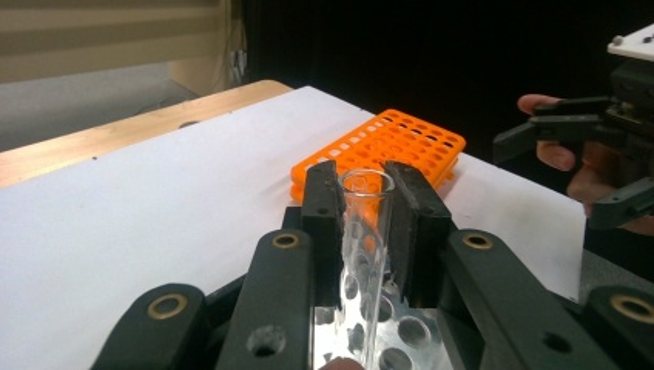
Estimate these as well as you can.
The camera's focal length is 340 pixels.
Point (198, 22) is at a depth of 164.0 cm.
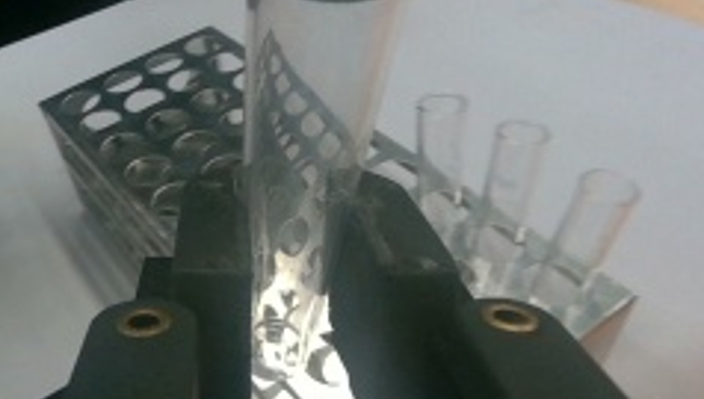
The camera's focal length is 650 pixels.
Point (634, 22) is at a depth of 47.7 cm.
